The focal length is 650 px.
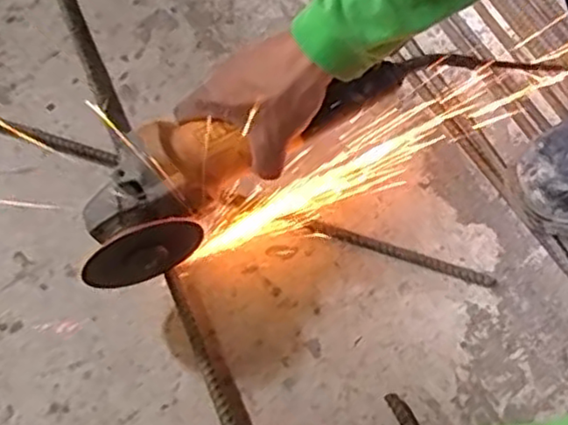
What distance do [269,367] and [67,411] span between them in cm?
15.4

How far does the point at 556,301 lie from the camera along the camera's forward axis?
0.513m

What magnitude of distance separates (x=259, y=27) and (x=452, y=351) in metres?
0.387

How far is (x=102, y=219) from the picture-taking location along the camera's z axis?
1.703 ft

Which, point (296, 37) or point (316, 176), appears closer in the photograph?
point (296, 37)

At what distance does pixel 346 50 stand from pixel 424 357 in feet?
0.814

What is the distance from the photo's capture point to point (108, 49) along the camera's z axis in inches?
27.91

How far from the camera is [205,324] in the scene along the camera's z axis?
562mm

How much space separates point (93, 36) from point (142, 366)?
34.9 centimetres

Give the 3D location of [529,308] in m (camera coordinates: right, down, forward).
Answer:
(0.205, 0.080, 0.515)

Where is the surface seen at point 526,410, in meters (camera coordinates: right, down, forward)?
(0.189, 0.155, 0.482)

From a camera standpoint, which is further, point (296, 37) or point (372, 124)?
point (372, 124)

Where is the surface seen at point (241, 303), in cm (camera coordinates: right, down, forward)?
(-3.0, 7.6, 56.7)

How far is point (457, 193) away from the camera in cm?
57.7

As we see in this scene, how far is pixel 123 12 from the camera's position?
728 millimetres

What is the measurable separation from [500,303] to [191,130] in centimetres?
28.2

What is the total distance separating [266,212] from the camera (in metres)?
0.566

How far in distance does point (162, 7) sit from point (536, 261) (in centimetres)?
46.2

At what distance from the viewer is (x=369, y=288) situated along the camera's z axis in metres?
0.552

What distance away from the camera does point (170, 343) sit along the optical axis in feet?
1.840
